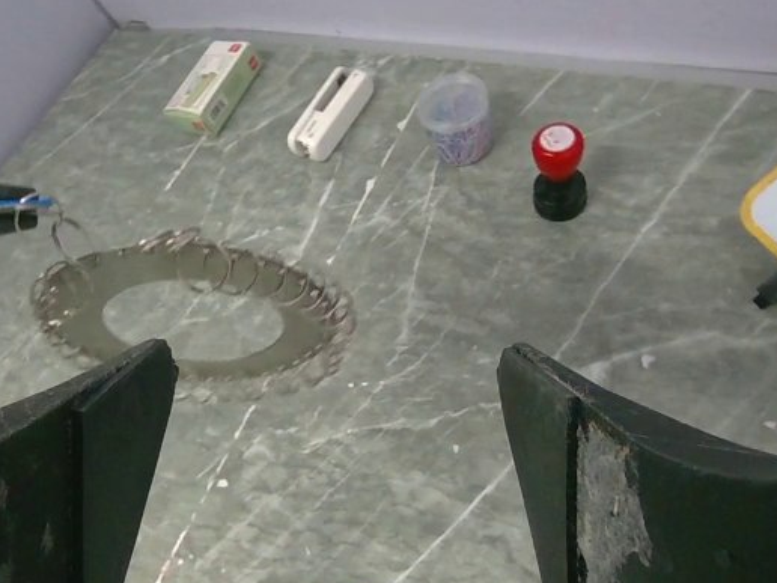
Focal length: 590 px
If the robot shifts sideways to the camera's right, does it go toward or away from the green-and-white box at pixel (219, 80)? Away from
To shove the green-and-white box at pixel (219, 80) toward the middle of the image, which side of it do you press on, left or right? Left
